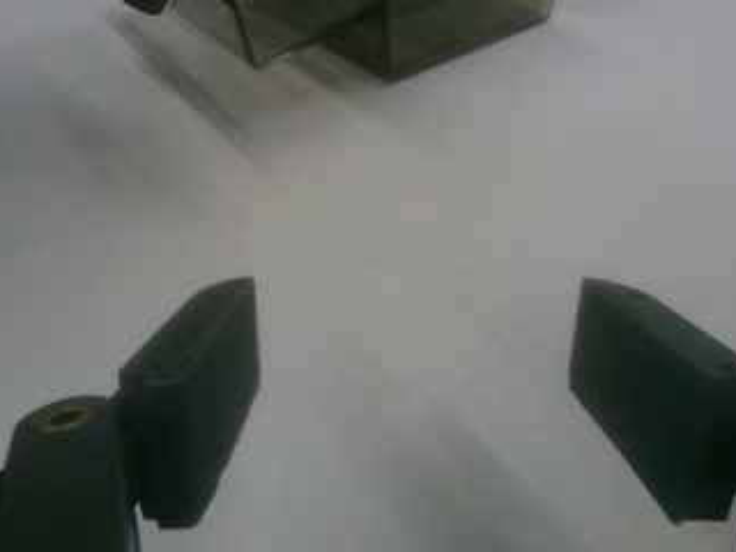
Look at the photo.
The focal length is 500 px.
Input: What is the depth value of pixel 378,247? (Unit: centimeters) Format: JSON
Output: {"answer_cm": 19.2}
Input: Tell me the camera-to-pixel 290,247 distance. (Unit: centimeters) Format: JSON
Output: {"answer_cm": 19.4}
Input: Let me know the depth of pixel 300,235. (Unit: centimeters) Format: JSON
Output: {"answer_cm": 19.8}
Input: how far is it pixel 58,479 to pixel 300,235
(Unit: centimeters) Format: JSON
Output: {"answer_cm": 15.0}
